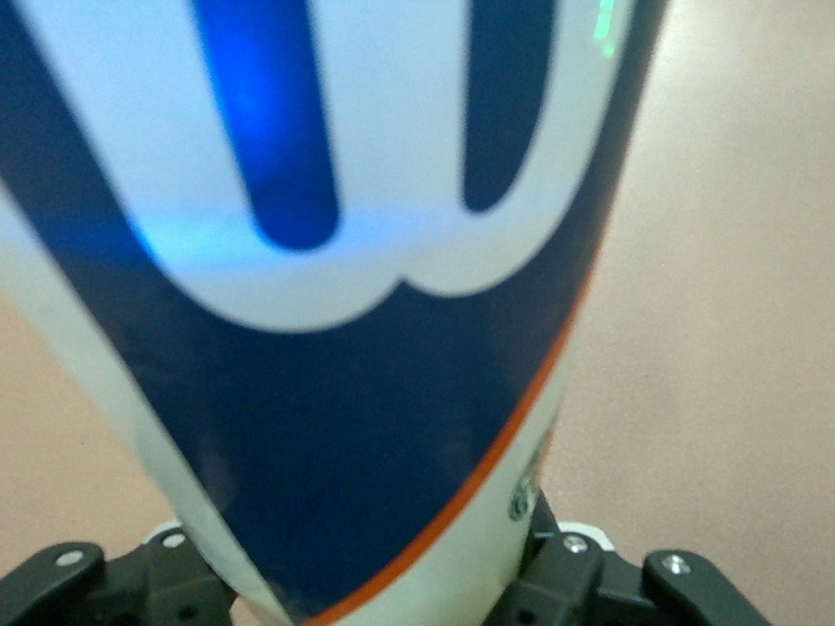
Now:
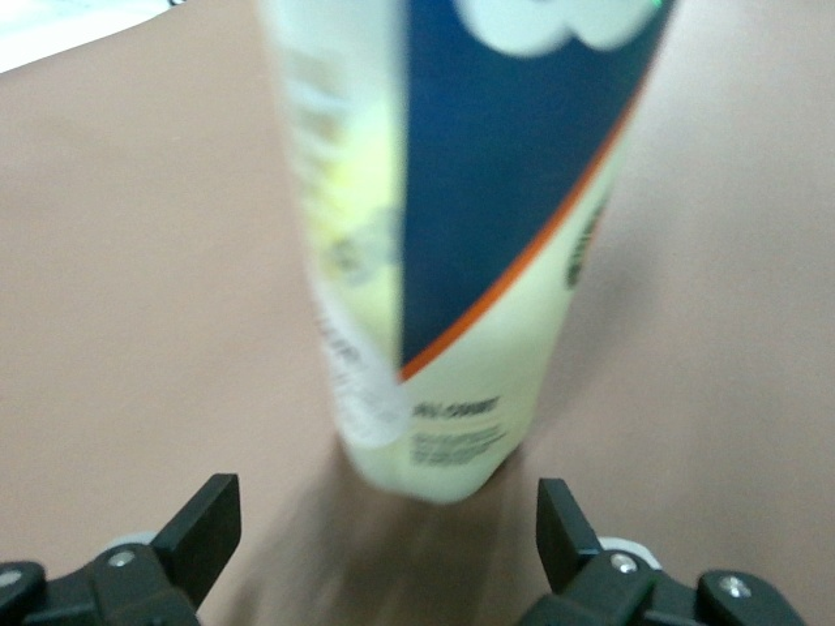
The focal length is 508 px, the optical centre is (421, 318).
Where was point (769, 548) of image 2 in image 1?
out of view
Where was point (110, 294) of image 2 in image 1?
[48, 427]
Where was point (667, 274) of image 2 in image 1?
[676, 363]
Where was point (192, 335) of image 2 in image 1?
[131, 477]
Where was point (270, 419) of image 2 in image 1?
hidden
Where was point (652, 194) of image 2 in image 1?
[654, 264]
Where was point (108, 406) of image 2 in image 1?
hidden
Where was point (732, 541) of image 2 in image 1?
out of view
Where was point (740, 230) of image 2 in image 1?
[757, 300]
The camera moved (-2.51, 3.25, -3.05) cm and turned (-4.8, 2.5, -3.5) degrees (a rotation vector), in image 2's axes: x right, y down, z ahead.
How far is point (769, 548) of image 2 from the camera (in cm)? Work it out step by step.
Same point in image 1: out of view, so can't triangulate
Estimated depth: about 18.0 cm
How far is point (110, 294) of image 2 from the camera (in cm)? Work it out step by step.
Same point in image 1: (48, 427)
Lens distortion: small
Corrected for the turn = (48, 427) rotated by (4.8, -2.5, 3.5) degrees = (13, 362)
Parallax in x = 13 - 110 = -97 px
Pixels from centre = 13 - 421 = -408 px
Depth = (focal length * move right - pixels from centre * move ahead) / parallax = (508 * (-2.51) - (-408) * (-3.05)) / (-97) = (-1275.08 - 1244.4) / (-97) = -2519.48 / (-97) = 26.0 cm
